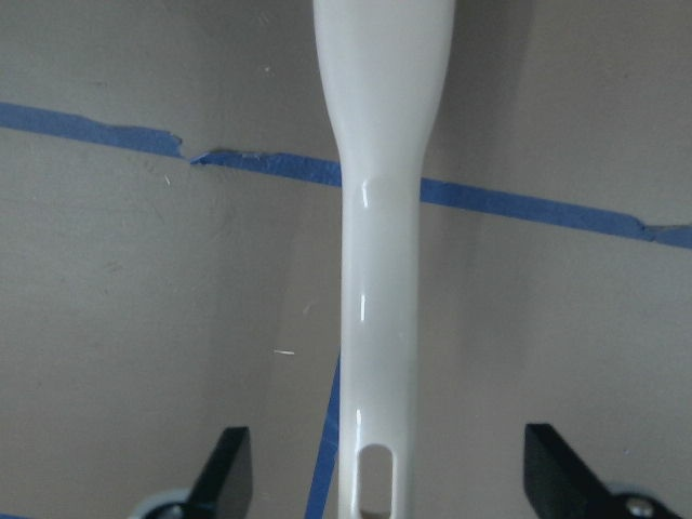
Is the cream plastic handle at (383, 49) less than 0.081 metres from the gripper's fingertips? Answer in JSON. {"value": false}
